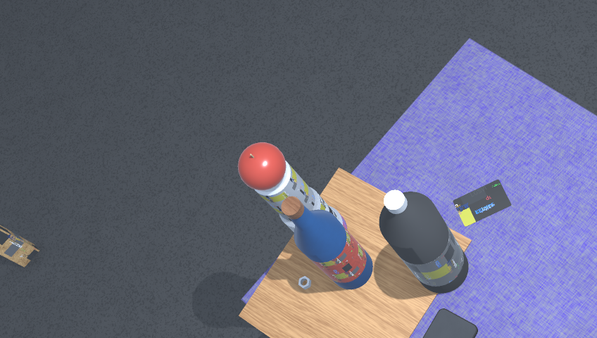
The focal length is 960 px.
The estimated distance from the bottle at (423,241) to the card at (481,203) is 0.28 m.
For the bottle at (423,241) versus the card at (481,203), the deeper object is the card.
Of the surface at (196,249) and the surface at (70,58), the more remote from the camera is the surface at (70,58).
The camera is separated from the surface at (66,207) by 2.79 m.
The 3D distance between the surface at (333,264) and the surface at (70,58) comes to 1.75 m.
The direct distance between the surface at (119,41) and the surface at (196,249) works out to 0.78 m.
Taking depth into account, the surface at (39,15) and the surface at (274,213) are 1.17 m apart.
